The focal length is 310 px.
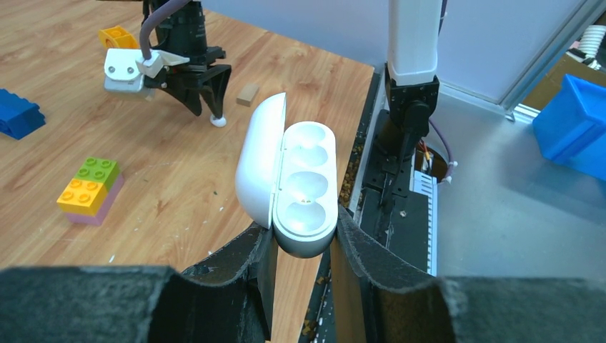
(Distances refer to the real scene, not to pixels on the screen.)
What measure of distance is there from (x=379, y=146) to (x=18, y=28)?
64.2cm

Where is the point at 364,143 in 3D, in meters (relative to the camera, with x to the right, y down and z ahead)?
(0.096, -0.052, 0.527)

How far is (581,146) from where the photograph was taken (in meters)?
0.559

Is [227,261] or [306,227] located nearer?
[227,261]

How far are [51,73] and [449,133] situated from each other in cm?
68.8

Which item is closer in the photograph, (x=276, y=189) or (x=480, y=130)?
(x=276, y=189)

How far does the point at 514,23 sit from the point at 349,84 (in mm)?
344

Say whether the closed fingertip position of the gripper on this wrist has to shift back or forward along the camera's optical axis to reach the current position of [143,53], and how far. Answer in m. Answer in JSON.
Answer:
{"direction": "forward", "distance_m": 0.133}

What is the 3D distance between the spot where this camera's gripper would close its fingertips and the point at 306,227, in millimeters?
39

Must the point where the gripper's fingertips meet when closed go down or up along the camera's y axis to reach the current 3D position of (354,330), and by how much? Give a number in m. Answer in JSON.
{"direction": "down", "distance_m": 0.020}

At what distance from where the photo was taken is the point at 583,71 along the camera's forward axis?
1468mm

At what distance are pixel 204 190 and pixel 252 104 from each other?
194mm

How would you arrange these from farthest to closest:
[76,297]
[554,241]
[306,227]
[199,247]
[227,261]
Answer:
[554,241], [199,247], [306,227], [227,261], [76,297]

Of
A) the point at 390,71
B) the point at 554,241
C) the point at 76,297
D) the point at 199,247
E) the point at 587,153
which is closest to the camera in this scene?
the point at 76,297

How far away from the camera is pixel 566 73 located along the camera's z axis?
1483 mm

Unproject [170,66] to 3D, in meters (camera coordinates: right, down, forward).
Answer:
(-0.154, -0.120, 0.343)

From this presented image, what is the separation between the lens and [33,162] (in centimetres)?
37.0

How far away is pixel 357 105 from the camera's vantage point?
0.591m

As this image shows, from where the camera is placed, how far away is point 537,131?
0.659 metres

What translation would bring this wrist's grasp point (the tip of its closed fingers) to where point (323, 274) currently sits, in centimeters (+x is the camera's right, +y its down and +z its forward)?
(1.9, 9.9, 21.3)

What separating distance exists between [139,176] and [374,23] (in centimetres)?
57.4

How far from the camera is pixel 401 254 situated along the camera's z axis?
0.395 meters

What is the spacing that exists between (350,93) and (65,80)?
479mm

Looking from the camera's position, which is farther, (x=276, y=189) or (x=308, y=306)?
(x=308, y=306)

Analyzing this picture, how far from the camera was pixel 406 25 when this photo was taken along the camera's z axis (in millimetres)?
347

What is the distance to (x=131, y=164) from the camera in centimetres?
39.8

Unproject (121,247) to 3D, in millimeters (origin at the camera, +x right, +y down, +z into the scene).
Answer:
(-200, 79, 329)
